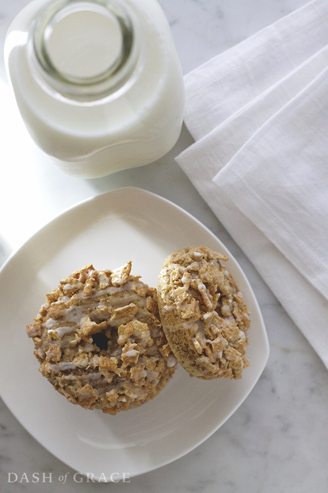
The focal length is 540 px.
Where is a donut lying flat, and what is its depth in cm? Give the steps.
Location: (103, 340)
Opposite edges: (66, 278), (140, 404)
Apparent size = √((140 − 66)² + (404 − 278)²) = 146 px
Actual size ≈ 8.2 cm
Distance from the camera = focal length × actual size / apparent size = 540 × 8.2 / 146 = 30.3 cm
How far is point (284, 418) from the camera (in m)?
0.372
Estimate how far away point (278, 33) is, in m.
0.356
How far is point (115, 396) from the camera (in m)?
0.301
